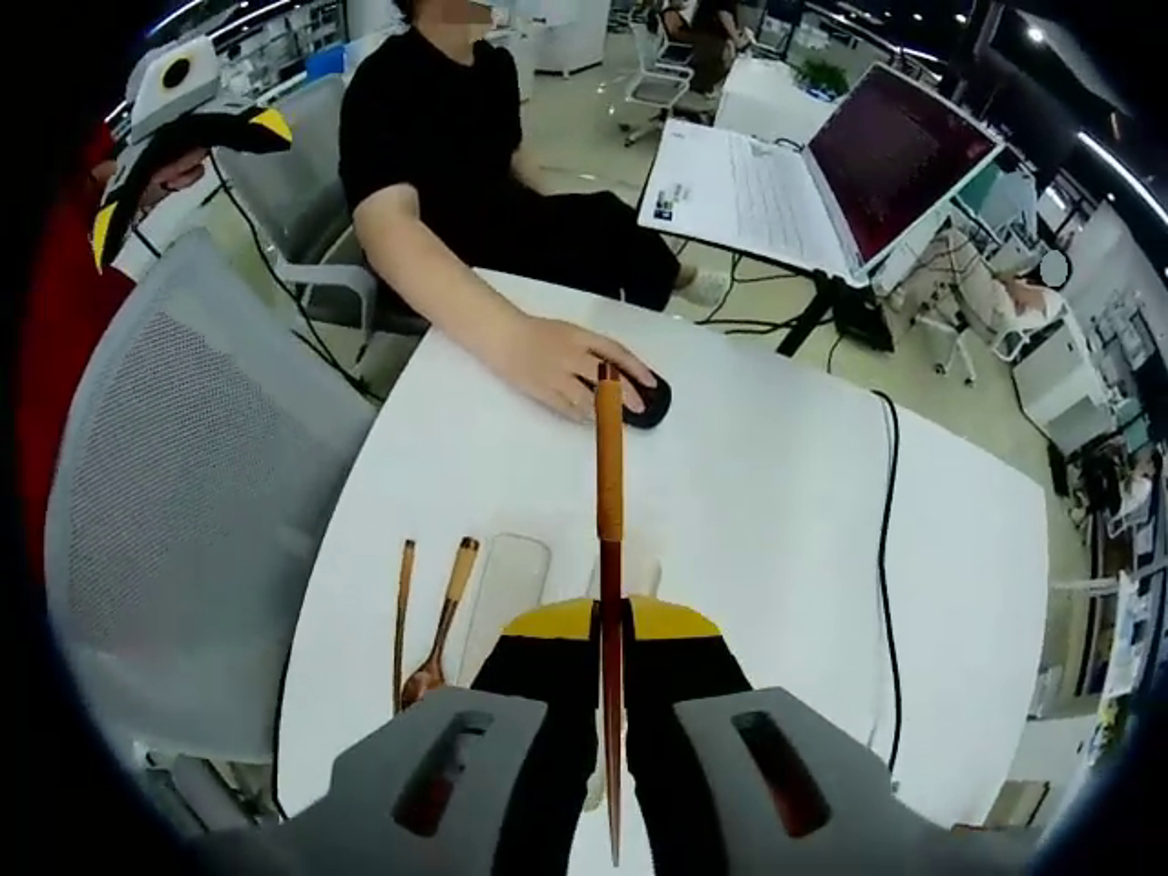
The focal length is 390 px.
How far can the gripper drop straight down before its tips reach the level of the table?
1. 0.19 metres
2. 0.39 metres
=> 1.
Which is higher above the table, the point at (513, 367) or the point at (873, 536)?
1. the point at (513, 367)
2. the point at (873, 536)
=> 1.
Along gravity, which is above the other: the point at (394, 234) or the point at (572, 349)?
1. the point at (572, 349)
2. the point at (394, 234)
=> 2.
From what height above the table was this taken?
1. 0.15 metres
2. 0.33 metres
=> 2.
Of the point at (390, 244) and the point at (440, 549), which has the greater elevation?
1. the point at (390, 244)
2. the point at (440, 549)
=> 1.
